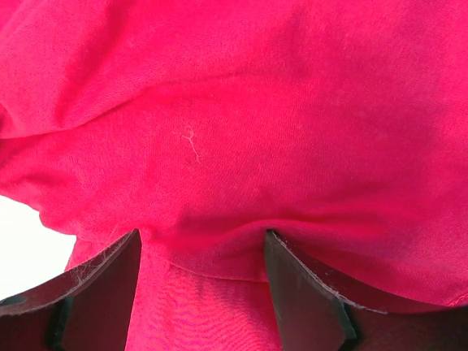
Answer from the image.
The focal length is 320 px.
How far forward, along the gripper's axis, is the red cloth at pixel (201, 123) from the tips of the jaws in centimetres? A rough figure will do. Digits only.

5

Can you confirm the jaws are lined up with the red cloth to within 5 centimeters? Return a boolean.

True

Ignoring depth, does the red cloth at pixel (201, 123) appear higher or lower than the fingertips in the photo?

Higher

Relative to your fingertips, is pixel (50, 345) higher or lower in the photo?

Lower

